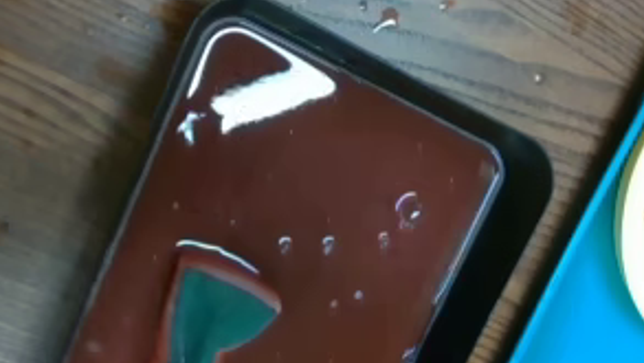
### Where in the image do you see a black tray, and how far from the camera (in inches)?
column 502, row 256, 14.7 inches

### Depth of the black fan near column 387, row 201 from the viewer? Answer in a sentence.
I can't see the black fan here.

